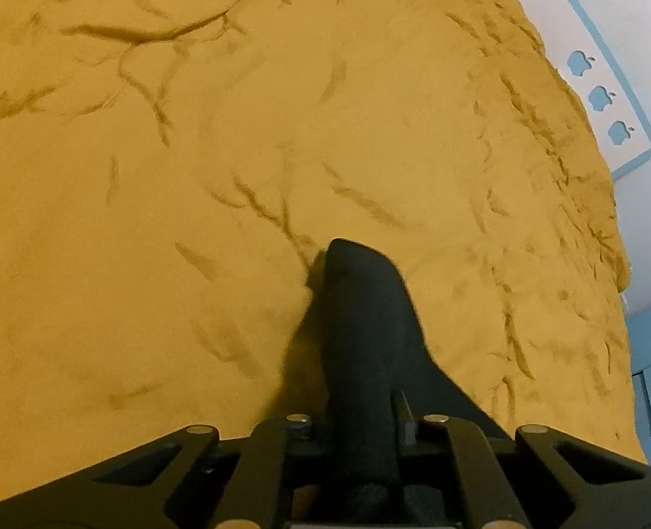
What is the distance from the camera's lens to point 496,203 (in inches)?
20.75

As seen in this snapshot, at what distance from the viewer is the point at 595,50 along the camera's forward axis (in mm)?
1398

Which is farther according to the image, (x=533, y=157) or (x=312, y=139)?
(x=533, y=157)

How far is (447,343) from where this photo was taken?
28.5 centimetres

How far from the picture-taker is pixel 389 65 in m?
0.46

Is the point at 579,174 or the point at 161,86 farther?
the point at 579,174

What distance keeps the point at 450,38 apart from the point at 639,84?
1.17 meters

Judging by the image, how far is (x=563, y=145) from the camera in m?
1.14

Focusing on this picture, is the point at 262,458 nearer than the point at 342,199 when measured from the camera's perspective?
Yes

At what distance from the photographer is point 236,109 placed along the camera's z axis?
24.0 centimetres

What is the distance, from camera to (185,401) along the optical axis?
14.9 cm

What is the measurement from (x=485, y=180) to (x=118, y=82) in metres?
0.45

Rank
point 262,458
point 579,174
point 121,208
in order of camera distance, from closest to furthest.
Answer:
point 262,458 < point 121,208 < point 579,174

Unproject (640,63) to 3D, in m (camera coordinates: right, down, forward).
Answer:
(1.231, -0.839, 1.366)

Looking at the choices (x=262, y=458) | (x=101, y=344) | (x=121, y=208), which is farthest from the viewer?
(x=121, y=208)

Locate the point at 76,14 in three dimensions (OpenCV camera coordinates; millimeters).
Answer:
(-127, -125, 177)

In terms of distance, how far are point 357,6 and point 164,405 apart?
50.7 centimetres

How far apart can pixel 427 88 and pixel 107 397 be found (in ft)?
1.71

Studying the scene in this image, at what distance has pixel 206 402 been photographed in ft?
0.51

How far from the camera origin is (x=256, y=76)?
26.7 centimetres

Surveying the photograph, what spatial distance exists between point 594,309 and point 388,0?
636 mm

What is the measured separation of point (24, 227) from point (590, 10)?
1.92m

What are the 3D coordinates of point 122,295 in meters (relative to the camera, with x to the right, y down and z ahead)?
(-0.073, 0.010, 0.150)
